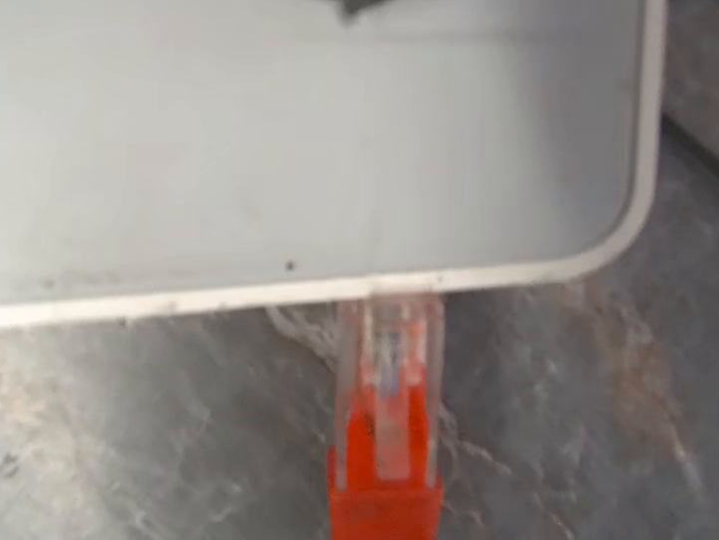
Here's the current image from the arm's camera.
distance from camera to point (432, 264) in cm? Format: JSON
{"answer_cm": 7.5}
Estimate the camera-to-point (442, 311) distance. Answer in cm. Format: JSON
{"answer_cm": 10.1}
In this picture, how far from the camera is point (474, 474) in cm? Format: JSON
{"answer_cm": 11.0}
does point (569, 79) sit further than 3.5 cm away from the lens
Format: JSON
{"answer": true}
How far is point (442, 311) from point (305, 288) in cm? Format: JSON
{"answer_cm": 3.3}
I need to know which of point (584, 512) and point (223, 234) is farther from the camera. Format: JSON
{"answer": "point (584, 512)"}
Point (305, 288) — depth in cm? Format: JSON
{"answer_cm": 7.3}
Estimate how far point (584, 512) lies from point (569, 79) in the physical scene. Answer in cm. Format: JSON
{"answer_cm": 7.4}
